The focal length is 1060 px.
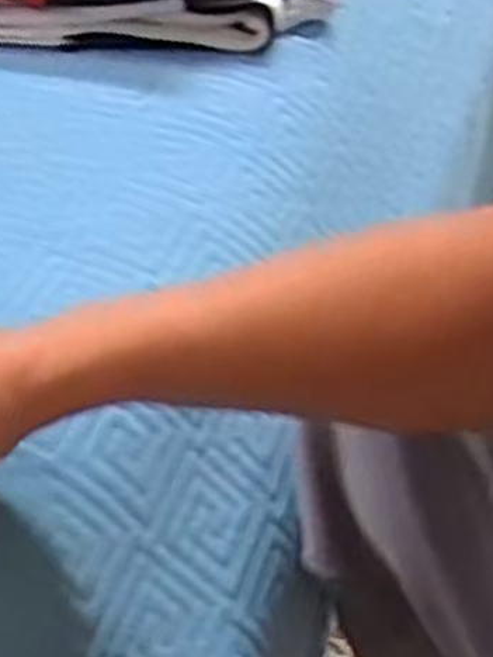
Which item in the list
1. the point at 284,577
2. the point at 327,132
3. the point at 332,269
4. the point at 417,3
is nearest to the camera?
the point at 332,269

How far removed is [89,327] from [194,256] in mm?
198

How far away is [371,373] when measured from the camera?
0.434 metres

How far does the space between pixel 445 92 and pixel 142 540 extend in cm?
48.9

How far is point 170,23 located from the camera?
2.454 feet

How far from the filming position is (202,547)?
543 millimetres

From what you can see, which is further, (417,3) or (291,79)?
(417,3)

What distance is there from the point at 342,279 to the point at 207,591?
0.201 metres

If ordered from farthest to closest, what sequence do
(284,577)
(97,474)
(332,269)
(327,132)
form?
(327,132) → (284,577) → (97,474) → (332,269)

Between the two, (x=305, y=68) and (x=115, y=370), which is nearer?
(x=115, y=370)

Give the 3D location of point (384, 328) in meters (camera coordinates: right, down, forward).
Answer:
(0.053, 0.000, 0.423)

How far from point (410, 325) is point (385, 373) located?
0.024 metres

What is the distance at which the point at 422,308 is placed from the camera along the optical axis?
0.419 metres

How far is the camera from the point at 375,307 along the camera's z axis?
1.378 feet

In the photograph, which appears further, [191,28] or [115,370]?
[191,28]

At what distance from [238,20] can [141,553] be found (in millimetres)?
400

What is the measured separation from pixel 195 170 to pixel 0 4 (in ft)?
0.677

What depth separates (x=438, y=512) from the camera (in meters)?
0.505

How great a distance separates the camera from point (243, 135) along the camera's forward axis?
698 mm

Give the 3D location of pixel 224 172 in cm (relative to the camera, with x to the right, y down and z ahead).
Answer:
(-1.5, -9.7, 67.2)

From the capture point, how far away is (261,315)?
0.418 m

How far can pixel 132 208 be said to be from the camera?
0.634 meters

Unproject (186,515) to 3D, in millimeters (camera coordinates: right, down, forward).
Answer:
(-31, 97, 544)
